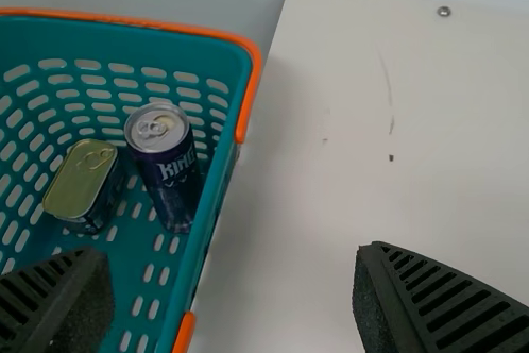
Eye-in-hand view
Along its longest axis, how long is the gold-lidded tin at pixel (83, 192)?
1: 1.2 inches
2: 2.2 inches
3: 4.1 inches
3
Does the blue can at pixel (158, 133) measure less than 1 inch from side to side?
1: No
2: Yes
1
Can you measure the gold-lidded tin at pixel (83, 192) to the basket at pixel (21, 83)?
1: 2.3 inches
2: 4.8 inches
2
Any idea how wide the gold-lidded tin at pixel (83, 192) is?
1: 5.8 inches
2: 2.8 inches
2
Which has the larger distance to the camera, the blue can at pixel (158, 133) or the basket?
1: the basket
2: the blue can
1
